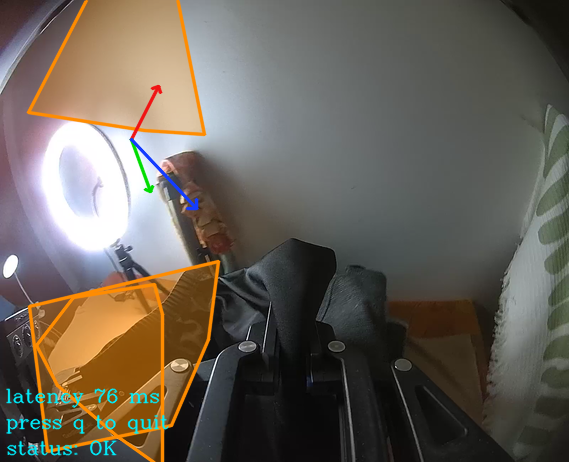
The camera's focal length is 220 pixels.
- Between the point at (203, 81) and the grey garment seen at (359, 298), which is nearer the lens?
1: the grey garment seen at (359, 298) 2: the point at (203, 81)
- 1
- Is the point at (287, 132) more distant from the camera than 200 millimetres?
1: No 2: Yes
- 2
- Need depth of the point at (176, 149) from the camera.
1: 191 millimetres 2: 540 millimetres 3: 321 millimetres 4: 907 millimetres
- 3
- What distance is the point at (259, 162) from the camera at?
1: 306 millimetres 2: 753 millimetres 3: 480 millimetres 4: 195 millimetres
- 1
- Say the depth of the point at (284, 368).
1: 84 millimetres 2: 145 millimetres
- 1
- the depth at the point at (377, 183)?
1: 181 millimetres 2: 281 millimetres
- 2
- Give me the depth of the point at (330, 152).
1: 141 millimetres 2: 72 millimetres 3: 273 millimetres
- 3
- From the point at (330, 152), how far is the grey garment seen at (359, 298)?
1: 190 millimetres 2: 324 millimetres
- 1
